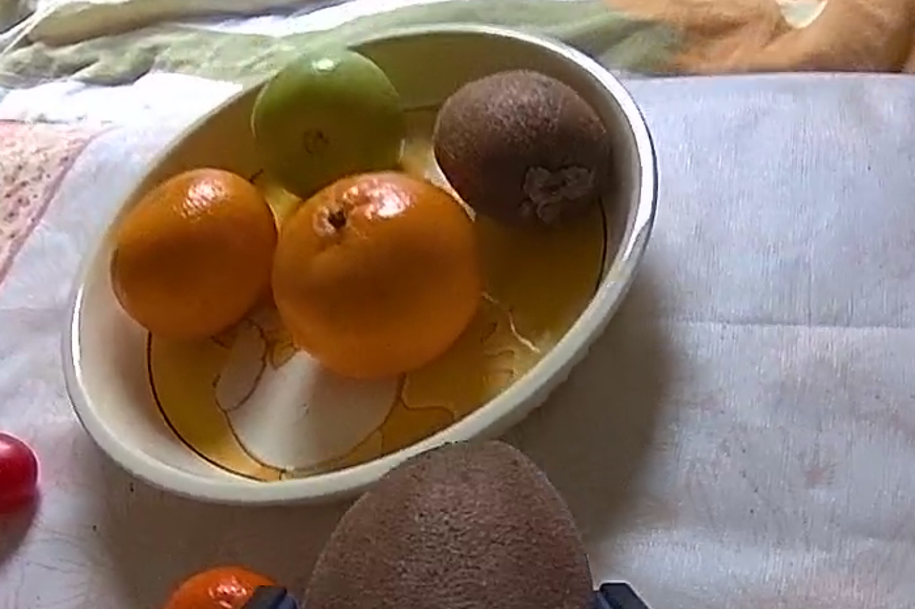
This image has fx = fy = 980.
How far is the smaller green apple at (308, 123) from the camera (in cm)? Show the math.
Physical size: about 5.2 cm
Edges: (254, 142), (396, 94)
Size in pixels = sqrt((396 - 254)^2 + (142 - 94)^2) = 150 px
Distance = focal length * physical size / size in pixels = 980 * 5.2 / 150 = 34.0 cm
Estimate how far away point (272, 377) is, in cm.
31.4
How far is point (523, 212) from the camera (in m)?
0.291
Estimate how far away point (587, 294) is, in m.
0.289
